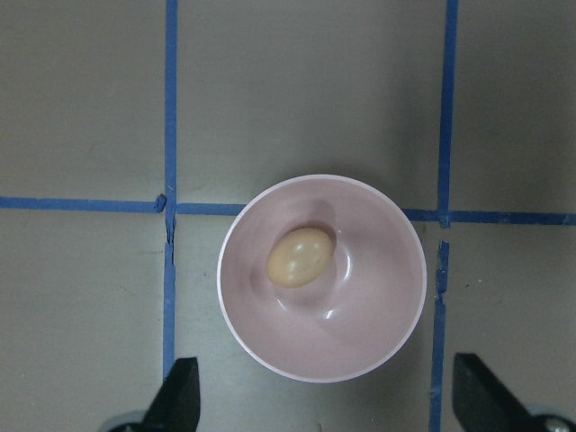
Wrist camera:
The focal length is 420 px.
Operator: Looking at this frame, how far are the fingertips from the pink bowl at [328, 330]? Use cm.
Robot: 19.4
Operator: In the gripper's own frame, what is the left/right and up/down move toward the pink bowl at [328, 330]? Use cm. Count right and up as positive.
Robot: (2.0, -5.7)
